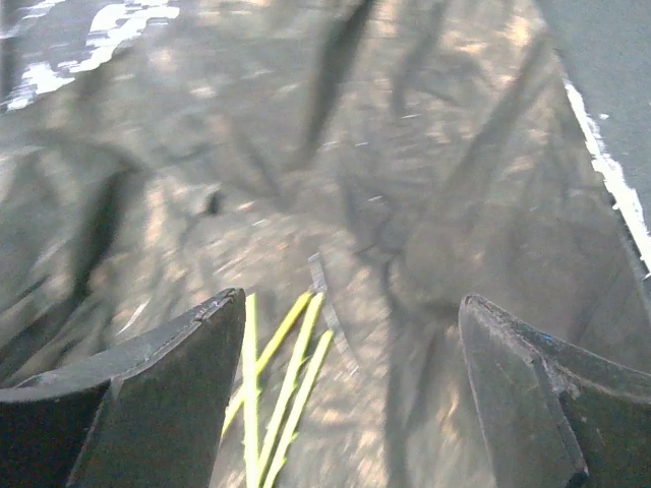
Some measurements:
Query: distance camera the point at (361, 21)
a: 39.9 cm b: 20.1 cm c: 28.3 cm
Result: c
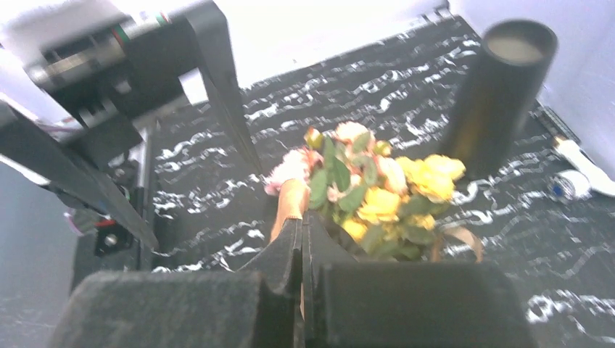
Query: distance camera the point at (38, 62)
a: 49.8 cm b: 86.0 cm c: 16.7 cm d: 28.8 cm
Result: c
